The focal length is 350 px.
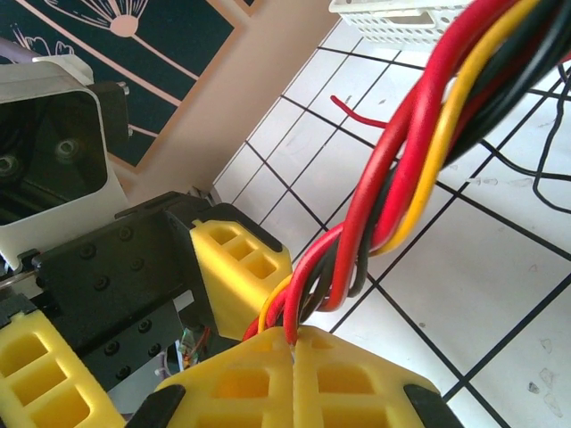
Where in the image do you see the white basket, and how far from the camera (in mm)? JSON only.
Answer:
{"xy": [402, 18], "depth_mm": 344}

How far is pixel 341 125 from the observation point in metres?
0.44

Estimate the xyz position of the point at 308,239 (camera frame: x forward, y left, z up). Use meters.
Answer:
(0.391, -0.025, -0.024)

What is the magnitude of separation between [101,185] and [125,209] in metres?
0.02

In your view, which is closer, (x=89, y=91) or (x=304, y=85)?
(x=89, y=91)

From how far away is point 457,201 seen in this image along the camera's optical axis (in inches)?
11.15

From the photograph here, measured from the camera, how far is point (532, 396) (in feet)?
0.64

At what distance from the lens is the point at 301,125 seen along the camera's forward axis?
1.690 ft

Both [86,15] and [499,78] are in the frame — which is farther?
[86,15]

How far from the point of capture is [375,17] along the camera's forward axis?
0.37 m

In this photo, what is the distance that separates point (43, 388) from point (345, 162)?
14.05 inches

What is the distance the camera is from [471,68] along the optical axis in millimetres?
55

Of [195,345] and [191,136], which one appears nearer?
[195,345]

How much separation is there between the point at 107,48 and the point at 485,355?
63.5 cm

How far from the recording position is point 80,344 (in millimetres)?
138

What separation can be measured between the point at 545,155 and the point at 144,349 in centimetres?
28.6

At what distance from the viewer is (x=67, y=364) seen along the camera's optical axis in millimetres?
95

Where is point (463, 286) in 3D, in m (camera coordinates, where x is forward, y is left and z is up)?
(0.249, -0.127, -0.049)
